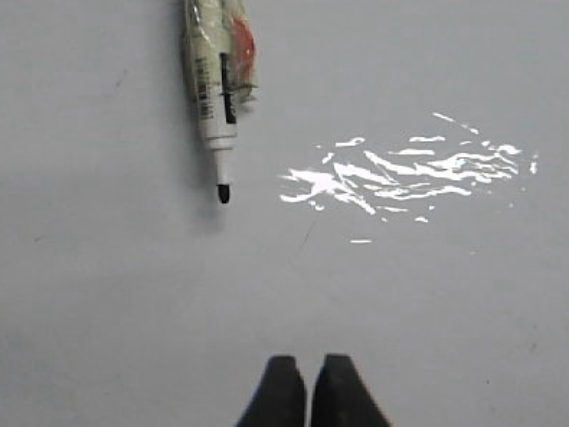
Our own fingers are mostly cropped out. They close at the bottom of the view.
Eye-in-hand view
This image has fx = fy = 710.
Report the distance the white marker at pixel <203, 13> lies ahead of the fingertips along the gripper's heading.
Roughly 18.5 centimeters.

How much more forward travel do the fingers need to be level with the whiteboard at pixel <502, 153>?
Roughly 20.1 centimeters.

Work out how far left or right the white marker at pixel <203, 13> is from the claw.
Left 3.8 centimeters.

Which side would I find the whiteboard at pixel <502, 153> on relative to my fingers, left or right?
Right.

